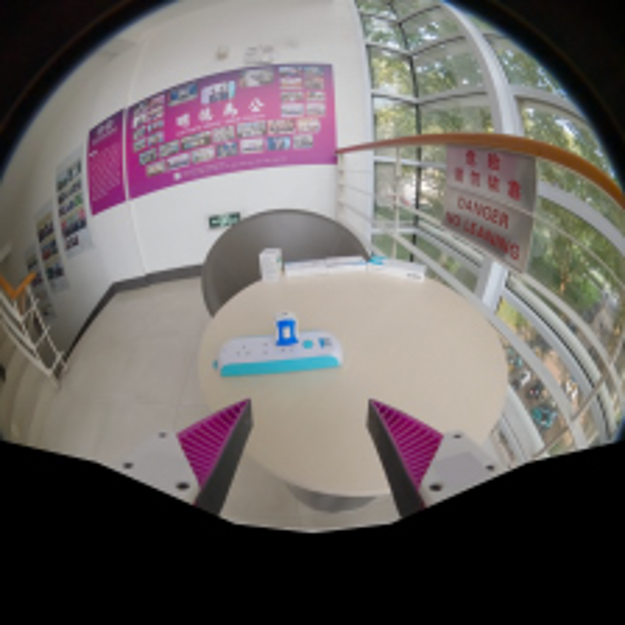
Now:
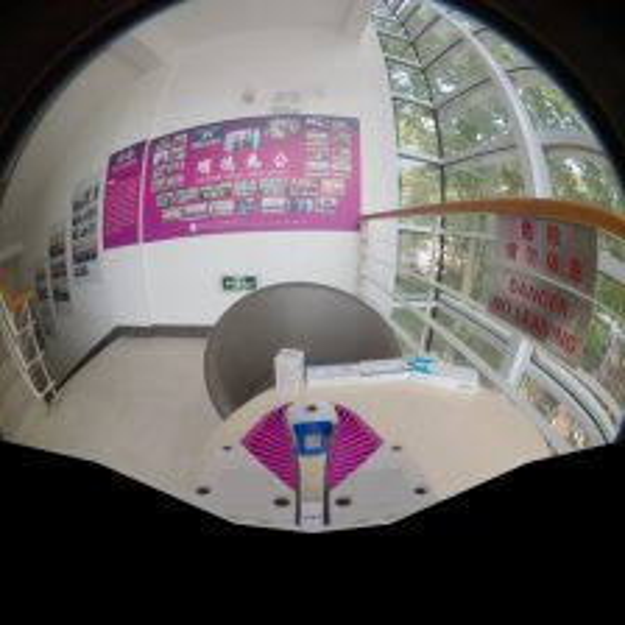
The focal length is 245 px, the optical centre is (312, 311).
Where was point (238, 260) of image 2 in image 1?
[222, 200]
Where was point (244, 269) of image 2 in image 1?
[228, 207]
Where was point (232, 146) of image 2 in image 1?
[209, 99]
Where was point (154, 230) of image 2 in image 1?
[140, 185]
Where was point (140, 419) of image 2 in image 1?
[146, 360]
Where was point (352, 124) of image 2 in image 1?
[325, 69]
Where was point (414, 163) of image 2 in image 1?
[387, 101]
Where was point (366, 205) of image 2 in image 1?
[341, 139]
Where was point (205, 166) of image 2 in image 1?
[183, 120]
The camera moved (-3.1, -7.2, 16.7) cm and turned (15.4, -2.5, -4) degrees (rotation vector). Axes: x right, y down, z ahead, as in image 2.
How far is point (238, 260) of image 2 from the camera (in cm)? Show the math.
Same point in image 1: (222, 200)
Lens distortion: too large to triangulate
Depth ≈ 220.6 cm
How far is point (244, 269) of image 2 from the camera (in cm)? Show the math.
Same point in image 1: (228, 207)
Lens distortion: too large to triangulate
Depth ≈ 223.8 cm
